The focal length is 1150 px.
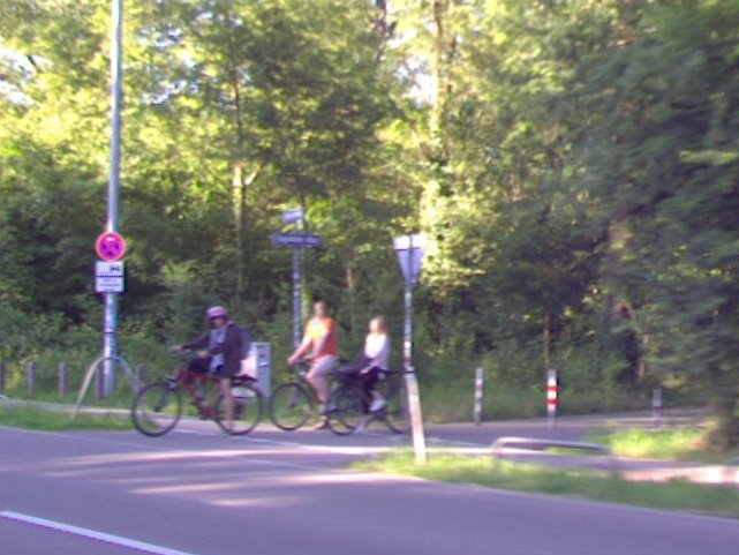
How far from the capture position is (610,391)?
80.5 feet

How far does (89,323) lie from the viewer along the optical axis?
35.2 meters

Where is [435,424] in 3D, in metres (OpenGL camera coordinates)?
(1.17, -2.46, -20.03)

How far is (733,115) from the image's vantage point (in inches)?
581

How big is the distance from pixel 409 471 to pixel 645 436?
666 cm

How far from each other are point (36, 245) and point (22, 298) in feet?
10.3

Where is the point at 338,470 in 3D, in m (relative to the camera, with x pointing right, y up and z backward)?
(-0.25, -1.80, -11.29)

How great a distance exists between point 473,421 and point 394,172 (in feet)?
43.3

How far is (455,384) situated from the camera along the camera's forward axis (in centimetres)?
2174

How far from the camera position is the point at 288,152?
26.6m

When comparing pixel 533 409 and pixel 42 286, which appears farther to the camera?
pixel 42 286

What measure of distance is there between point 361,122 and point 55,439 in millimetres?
12680

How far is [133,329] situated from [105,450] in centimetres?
1918

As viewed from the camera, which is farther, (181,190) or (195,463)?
(181,190)

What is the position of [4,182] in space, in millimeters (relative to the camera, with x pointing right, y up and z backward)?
(-10341, 2657, -36619)

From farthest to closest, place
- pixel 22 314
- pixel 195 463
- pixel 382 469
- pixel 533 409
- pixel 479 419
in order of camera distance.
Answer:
1. pixel 22 314
2. pixel 533 409
3. pixel 479 419
4. pixel 195 463
5. pixel 382 469

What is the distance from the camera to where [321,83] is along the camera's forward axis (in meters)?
25.6

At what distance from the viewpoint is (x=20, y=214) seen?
119ft

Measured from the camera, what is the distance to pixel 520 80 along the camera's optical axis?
24.8 m

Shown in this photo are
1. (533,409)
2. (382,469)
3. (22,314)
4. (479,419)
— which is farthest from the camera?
(22,314)

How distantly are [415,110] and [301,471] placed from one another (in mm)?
21548

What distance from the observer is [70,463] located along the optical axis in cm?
1286

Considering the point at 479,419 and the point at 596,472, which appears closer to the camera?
the point at 596,472
